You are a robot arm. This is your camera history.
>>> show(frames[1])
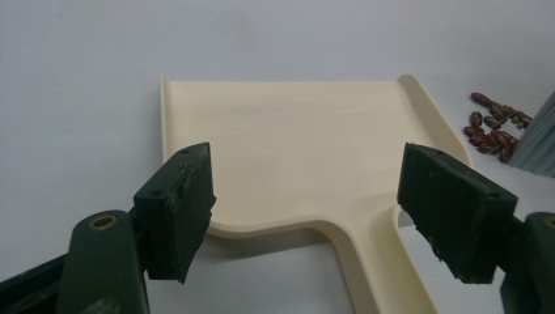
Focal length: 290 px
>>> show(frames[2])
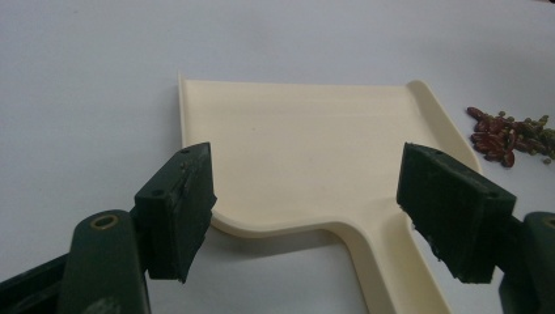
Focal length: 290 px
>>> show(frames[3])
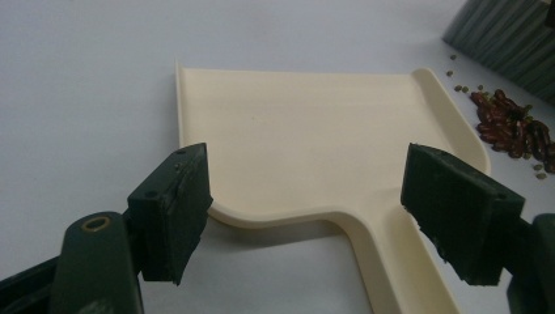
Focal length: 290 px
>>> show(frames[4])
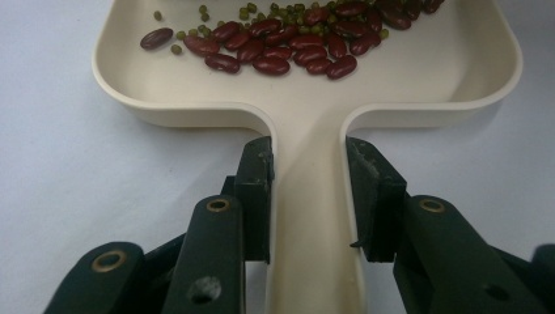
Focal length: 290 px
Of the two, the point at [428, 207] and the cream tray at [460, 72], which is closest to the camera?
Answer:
It looks like the point at [428, 207] is nearer.
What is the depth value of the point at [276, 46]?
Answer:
It's about 0.131 metres away.
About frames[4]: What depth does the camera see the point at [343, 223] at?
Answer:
Maybe 0.091 metres.
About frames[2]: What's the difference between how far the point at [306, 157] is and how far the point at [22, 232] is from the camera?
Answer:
It's 0.054 metres farther away.
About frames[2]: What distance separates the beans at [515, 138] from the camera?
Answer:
0.220 metres or so.
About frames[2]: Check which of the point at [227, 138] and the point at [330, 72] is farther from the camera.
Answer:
The point at [330, 72] is more distant.
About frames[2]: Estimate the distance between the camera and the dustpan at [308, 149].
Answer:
Approximately 0.170 metres.
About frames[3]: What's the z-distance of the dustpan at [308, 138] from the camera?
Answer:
0.167 metres or so.
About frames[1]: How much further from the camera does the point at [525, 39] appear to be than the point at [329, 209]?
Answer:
0.176 metres behind.
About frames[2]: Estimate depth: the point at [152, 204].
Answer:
Roughly 0.067 metres.
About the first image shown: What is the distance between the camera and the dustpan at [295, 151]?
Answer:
It's roughly 0.167 metres from the lens.
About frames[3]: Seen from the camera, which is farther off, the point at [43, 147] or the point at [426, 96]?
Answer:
That would be the point at [426, 96].
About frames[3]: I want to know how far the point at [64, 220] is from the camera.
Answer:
Close to 0.115 metres.
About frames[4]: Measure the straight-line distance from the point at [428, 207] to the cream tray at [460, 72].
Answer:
I get 0.085 metres.
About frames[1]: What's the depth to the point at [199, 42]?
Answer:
Roughly 0.203 metres from the viewpoint.
